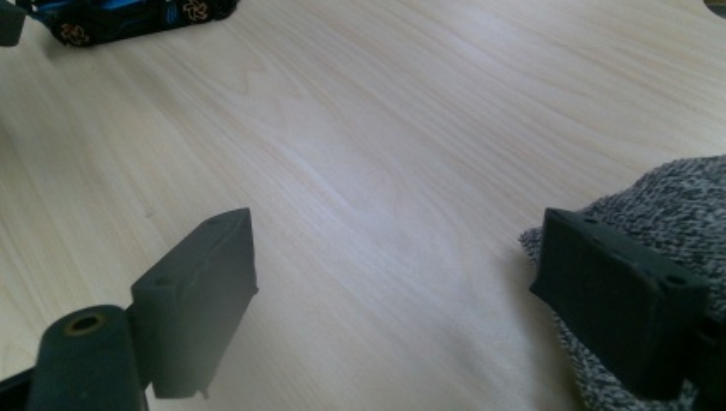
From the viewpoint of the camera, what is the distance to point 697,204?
0.12 m

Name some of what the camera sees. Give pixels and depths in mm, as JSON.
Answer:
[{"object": "grey knitted cloth", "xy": [660, 213], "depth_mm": 123}]

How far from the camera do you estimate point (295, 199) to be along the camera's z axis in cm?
19.6

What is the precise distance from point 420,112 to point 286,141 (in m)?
0.08

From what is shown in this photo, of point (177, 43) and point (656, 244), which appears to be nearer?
point (656, 244)

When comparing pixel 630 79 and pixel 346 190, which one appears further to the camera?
pixel 630 79

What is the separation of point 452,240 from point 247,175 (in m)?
0.12

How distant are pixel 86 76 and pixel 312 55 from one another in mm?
161

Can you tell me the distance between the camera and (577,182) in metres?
0.19

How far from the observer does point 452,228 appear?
0.18 meters

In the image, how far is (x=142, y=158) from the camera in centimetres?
21.8

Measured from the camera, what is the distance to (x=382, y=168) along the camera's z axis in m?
0.20

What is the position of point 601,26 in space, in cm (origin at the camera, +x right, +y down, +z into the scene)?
(15.8, -11.8, 24.2)

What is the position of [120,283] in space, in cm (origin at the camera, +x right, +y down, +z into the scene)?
(-11.8, 3.8, 18.1)

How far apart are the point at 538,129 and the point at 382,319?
0.14 metres

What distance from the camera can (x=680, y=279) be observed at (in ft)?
0.21

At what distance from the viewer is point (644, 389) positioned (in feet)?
0.22

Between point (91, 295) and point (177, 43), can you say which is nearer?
point (91, 295)
